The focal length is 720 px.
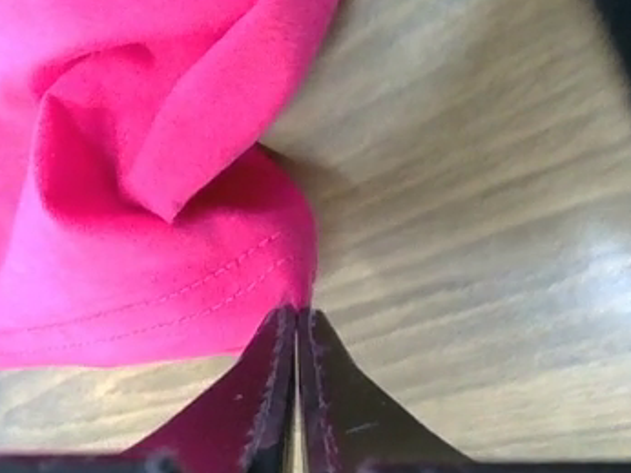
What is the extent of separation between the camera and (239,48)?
15.6 cm

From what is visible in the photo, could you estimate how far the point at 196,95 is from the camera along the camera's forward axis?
16.2 cm

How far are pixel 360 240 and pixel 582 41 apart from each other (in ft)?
0.230

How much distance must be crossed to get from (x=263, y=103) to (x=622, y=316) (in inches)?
3.83

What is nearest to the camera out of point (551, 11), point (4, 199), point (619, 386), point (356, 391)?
point (356, 391)

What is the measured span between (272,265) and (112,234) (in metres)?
0.040

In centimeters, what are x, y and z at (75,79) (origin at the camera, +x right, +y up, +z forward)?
(-6.1, 4.1, 17.7)

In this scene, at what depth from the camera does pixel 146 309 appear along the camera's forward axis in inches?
7.03

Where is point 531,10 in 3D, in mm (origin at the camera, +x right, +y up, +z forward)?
(44, 47, 145)

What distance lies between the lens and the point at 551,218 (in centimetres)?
16.1

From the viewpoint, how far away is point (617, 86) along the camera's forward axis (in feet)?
0.476

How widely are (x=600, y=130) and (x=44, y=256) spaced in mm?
138

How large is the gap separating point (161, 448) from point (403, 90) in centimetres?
10.9

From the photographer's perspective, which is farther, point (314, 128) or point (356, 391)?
point (314, 128)

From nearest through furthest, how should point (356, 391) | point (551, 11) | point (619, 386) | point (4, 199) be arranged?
point (356, 391)
point (551, 11)
point (619, 386)
point (4, 199)

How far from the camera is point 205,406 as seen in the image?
0.093 metres

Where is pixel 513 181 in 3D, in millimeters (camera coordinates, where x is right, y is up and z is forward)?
(45, 13, 161)

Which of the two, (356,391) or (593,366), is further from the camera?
(593,366)

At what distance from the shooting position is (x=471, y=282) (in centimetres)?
17.6

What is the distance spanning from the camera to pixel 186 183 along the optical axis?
169 millimetres

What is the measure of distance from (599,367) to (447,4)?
9.4cm

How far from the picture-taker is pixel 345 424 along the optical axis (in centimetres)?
8.6

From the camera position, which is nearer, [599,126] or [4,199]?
[599,126]
